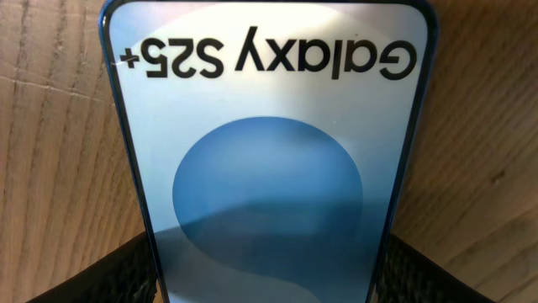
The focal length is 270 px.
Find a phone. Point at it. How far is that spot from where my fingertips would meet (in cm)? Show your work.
Where the fingertips would meet: pixel (268, 248), depth: about 9.5 cm
Phone: pixel (267, 88), depth: about 6.7 cm
Forward = object depth - fingertip depth = 6.7 - 9.5 = -2.8 cm
Right of the fingertips: about 0.0 cm
Down from the fingertips: about -4.9 cm
Total distance = sqrt(forward^2 + right^2 + down^2) = sqrt((-2.8)^2 + 0.0^2 + (-4.9)^2) = 5.6 cm
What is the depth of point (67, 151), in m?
0.085
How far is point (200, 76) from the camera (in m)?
0.066
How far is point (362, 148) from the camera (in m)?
0.074
